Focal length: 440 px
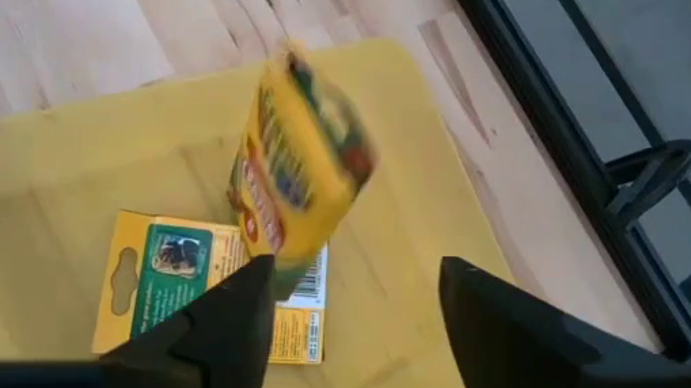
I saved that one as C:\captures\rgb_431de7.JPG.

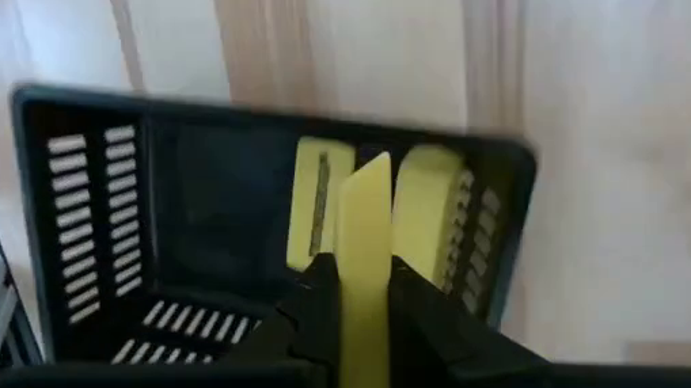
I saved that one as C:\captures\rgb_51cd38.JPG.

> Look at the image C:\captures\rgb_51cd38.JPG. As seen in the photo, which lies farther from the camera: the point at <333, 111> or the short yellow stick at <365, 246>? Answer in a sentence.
When the point at <333, 111> and the short yellow stick at <365, 246> are compared by camera distance, the farther is the point at <333, 111>.
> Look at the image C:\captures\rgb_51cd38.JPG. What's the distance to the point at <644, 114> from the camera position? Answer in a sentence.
The camera sees the point at <644, 114> at a depth of 16 centimetres.
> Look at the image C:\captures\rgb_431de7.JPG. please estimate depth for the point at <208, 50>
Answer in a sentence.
The image puts the point at <208, 50> at a depth of 27 centimetres.
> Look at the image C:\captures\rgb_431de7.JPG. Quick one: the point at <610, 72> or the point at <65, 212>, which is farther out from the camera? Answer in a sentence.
Of the pair the point at <65, 212> and the point at <610, 72>, the one farther out is the point at <610, 72>.
